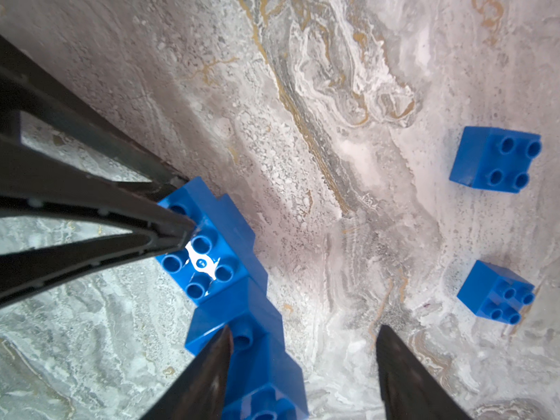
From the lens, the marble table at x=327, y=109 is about 5.1 inches away.
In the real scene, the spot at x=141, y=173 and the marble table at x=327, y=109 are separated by 3.8 inches, point to point.
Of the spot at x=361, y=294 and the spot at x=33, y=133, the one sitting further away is the spot at x=361, y=294.
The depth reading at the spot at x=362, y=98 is 5.0 inches.
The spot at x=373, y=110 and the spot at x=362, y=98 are 0.4 inches apart.
